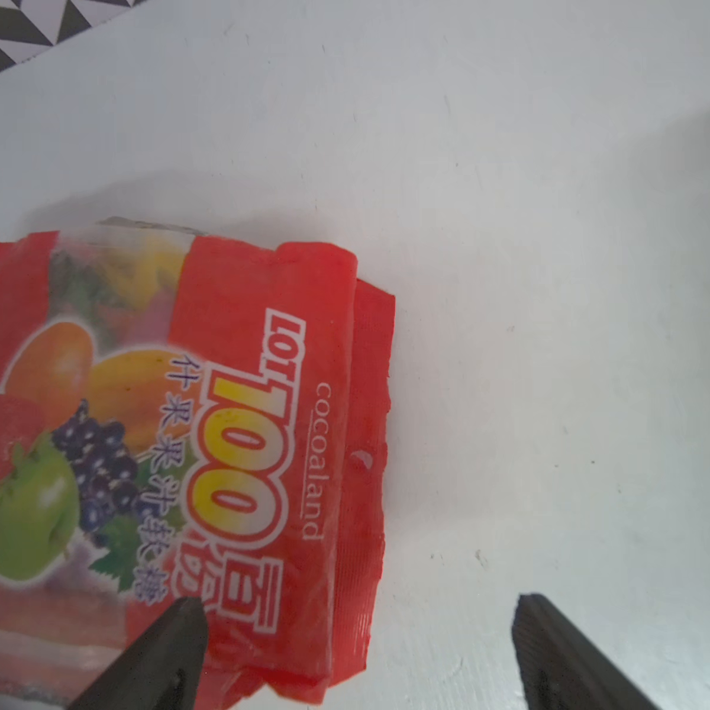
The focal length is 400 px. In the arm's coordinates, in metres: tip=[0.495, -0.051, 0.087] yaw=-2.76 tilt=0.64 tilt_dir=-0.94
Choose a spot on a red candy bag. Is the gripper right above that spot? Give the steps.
Red candy bag: at (155, 443)
Spot straight below the gripper: (365, 534)
Offset right in the picture ~ -0.055 m
Offset up in the picture ~ 0.035 m
Picture right, in the arm's axes = (cos(yaw), sin(yaw)) = (cos(-2.76), sin(-2.76)) = (-0.928, -0.372)
Picture up, in the arm's axes = (-sin(yaw), cos(yaw)) = (0.372, -0.928)
Move = offset right * picture right + offset up * picture up = -0.055 * (-0.928, -0.372) + 0.035 * (0.372, -0.928) = (0.064, -0.012) m
Goal = tip + move = (0.495, -0.051) + (0.064, -0.012) = (0.559, -0.063) m
Distance to move = sqrt(0.064**2 + (-0.012)**2) = 0.065 m
Lined up (within 0.02 m)? 0.065 >= 0.02, so no
